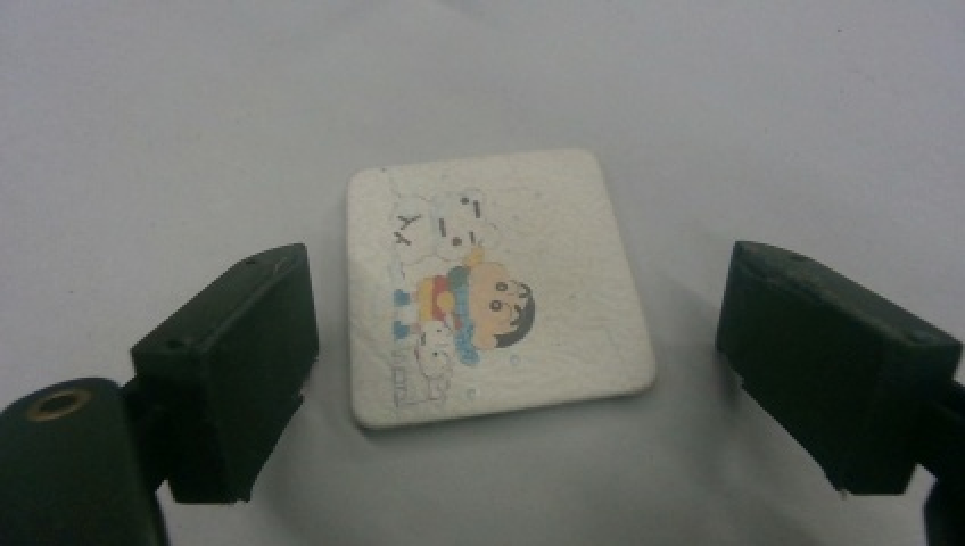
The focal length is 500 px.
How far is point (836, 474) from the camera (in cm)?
6.5
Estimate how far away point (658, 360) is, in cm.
9.9
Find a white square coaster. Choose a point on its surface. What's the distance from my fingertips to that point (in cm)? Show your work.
Where the fingertips would meet: at (520, 301), depth ~ 11.2 cm
White square coaster: at (497, 324), depth ~ 9.5 cm
Forward = object depth - fingertip depth = 9.5 - 11.2 = -1.7 cm
Right of the fingertips ~ -0.6 cm
Down from the fingertips ~ 0.3 cm
Distance = sqrt(forward**2 + right**2 + down**2) = sqrt((-1.7)**2 + (-0.6)**2 + 0.3**2) = 1.8 cm
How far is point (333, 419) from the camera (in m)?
0.094
